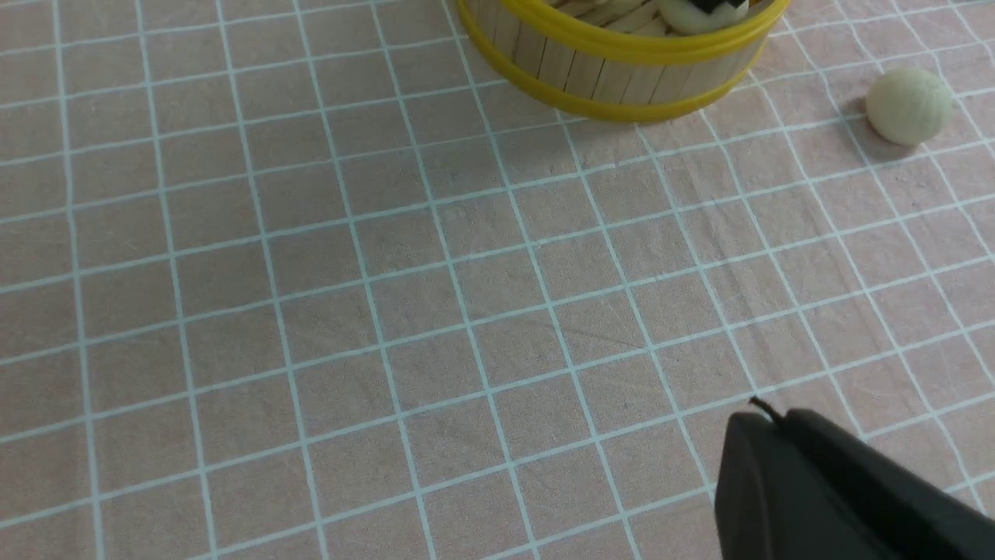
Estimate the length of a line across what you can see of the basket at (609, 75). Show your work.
True size ≈ 17.3 cm
Edge pixels: (488, 61), (754, 61)
Apparent size = 754 − 488 = 266 px
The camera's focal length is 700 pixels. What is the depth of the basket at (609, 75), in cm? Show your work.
Depth = focal length × true size ÷ apparent size = 700 × 17.3 ÷ 266 = 45.5 cm
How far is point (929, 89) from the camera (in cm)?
48.2
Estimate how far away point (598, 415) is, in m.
0.385
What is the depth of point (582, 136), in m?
0.464
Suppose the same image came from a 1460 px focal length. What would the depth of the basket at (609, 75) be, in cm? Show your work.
Depth = focal length × true size ÷ apparent size = 1460 × 17.3 ÷ 266 = 95.0 cm
